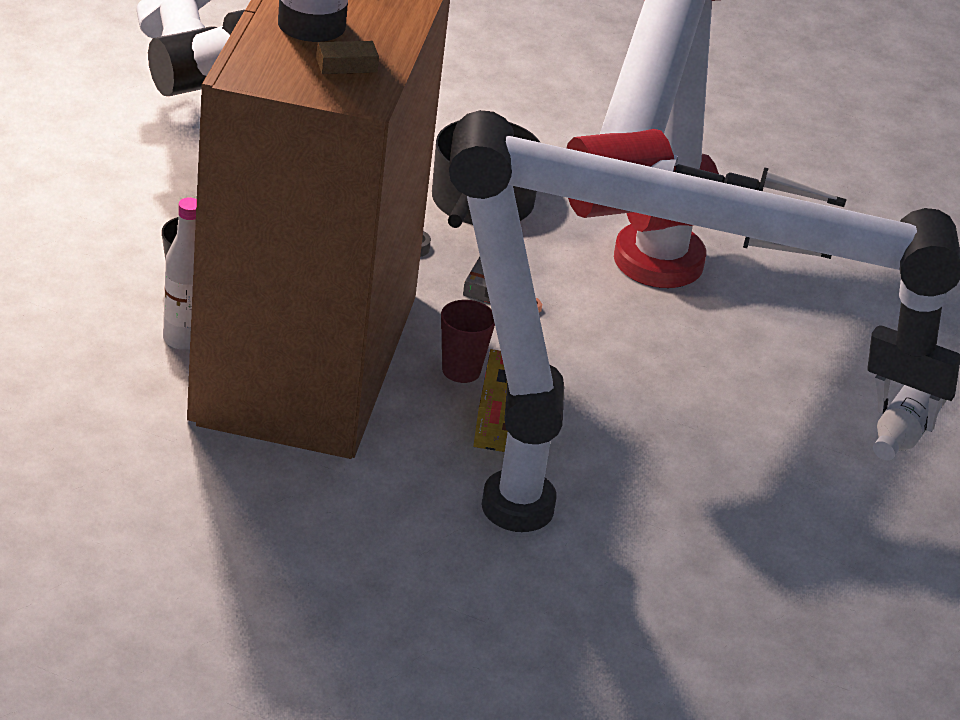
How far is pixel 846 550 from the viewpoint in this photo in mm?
3165

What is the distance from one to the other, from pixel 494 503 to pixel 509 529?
4.0 cm

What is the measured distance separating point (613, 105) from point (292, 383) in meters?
0.573

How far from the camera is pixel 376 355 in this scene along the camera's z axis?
3.209 meters

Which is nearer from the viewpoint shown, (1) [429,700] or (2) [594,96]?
(1) [429,700]

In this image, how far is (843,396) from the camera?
3.434 metres

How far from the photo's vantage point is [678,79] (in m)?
3.247

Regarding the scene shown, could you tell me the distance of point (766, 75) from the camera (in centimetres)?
414.5

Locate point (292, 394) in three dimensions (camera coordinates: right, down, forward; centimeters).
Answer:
(-25.1, 4.6, 315.4)

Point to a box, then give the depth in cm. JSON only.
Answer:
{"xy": [347, 57], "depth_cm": 293.8}

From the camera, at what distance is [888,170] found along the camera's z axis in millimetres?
3941

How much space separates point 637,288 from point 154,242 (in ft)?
2.413

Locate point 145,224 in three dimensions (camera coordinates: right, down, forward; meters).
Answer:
(-0.509, -0.206, 3.581)

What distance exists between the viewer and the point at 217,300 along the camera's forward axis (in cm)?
308.4

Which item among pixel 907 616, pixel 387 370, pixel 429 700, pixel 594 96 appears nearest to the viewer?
pixel 429 700

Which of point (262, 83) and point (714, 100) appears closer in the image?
point (262, 83)

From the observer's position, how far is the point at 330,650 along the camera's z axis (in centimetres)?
291.0

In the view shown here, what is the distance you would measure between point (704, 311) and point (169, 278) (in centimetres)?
82.3
